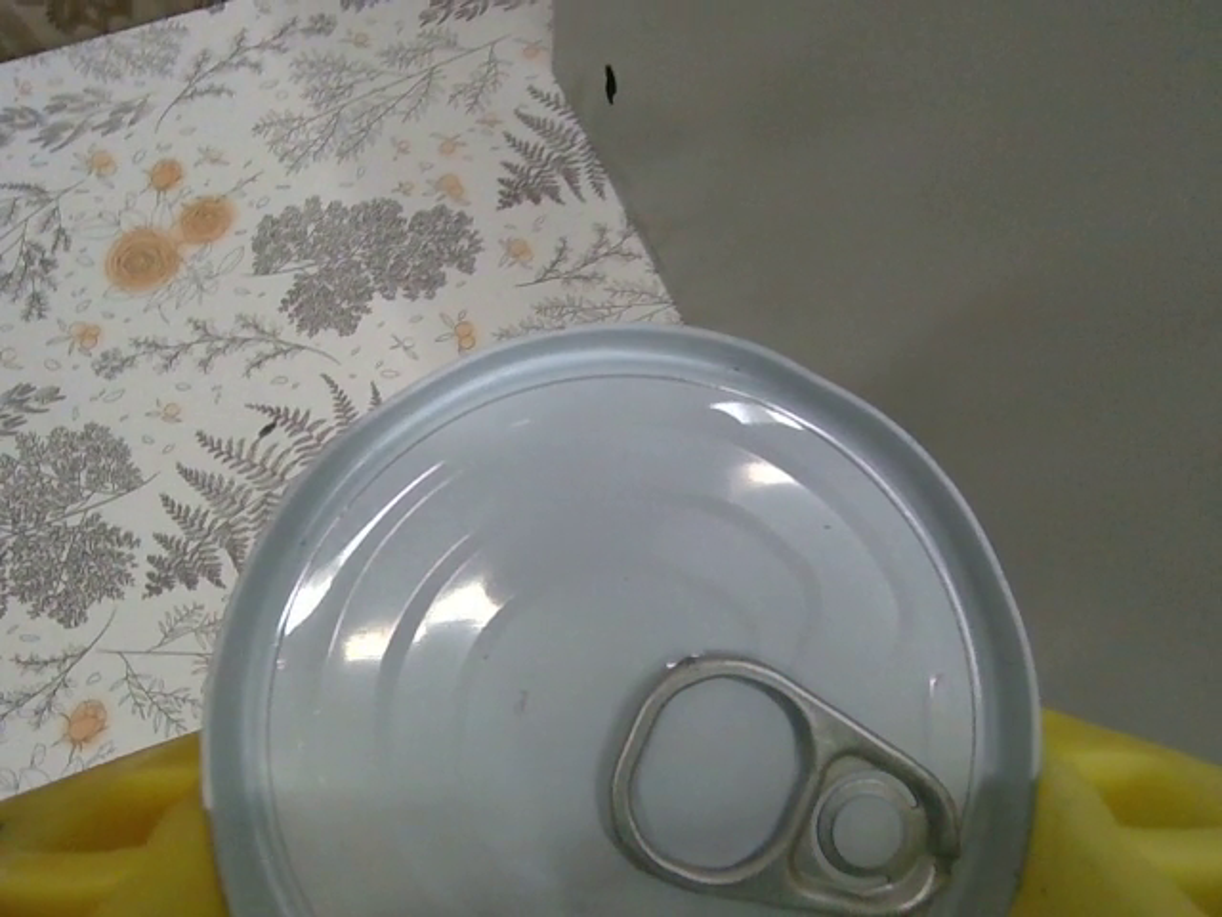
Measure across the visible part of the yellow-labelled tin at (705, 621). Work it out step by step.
Physical size ≈ 7.4 cm
Endpoints: (226, 621), (1020, 621)
Size in pixels = 1020 − 226 = 794 px
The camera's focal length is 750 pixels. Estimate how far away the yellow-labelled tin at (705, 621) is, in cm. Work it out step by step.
Distance = focal length × physical size / size in pixels = 750 × 7.4 / 794 = 7.0 cm
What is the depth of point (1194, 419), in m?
0.162
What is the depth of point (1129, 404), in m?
0.175
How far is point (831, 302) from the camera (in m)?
0.281
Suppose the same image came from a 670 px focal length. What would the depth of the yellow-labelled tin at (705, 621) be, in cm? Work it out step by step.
Distance = focal length × physical size / size in pixels = 670 × 7.4 / 794 = 6.2 cm
